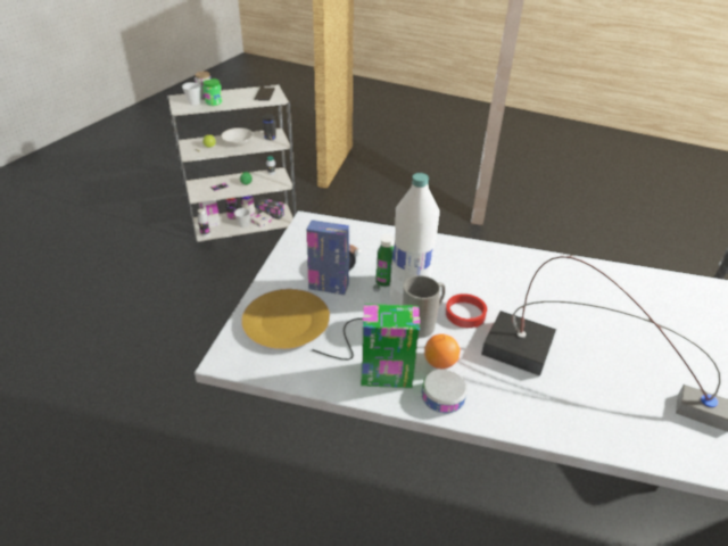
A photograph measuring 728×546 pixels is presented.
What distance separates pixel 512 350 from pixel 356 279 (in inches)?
16.20

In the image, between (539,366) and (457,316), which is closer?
(539,366)

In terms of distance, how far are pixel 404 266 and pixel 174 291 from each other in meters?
1.725

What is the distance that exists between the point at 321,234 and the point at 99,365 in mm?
1505

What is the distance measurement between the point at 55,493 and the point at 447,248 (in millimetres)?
1497

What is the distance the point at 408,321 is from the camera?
1037 mm

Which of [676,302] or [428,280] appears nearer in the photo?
[428,280]

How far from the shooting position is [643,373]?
3.832ft

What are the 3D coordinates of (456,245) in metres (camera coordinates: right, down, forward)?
(0.241, -0.072, 1.500)

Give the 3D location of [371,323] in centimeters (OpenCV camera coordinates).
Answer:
(1.3, 9.0, 103.0)

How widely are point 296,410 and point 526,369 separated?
3.931ft

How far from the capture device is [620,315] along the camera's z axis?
51.29 inches

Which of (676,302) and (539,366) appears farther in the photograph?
(676,302)

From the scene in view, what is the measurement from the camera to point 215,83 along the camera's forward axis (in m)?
2.572

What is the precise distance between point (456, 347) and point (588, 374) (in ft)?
0.912

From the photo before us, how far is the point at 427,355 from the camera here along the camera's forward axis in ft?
3.739

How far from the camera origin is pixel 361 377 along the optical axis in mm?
1107

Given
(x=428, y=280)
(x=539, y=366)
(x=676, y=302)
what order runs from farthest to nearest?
(x=676, y=302) > (x=428, y=280) > (x=539, y=366)

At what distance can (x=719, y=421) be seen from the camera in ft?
3.457

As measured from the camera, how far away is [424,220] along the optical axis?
3.805ft

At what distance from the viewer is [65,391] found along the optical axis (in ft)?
7.211

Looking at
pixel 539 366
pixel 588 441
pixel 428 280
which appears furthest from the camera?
pixel 428 280

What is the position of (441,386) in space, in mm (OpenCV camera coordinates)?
(146, 213, 1084)
